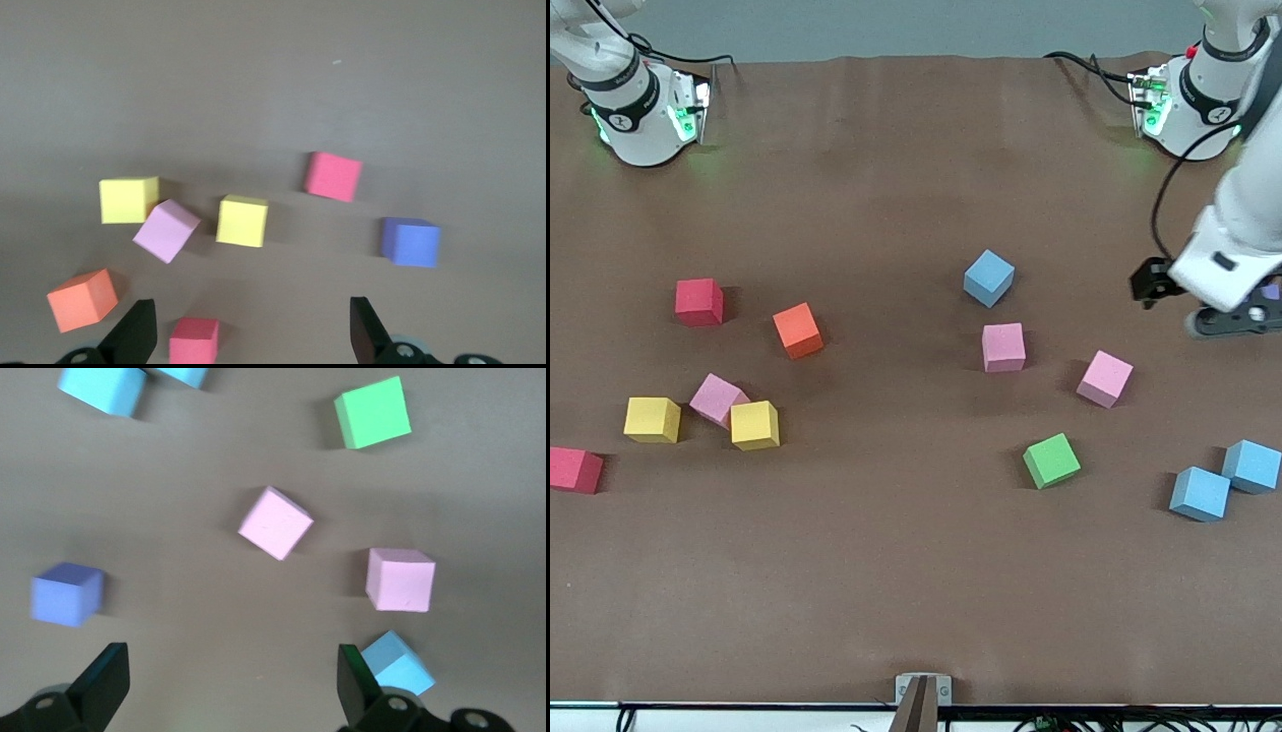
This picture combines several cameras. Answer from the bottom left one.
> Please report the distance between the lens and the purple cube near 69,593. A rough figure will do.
approx. 447 millimetres
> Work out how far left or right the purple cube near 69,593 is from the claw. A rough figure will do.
left by 225 millimetres
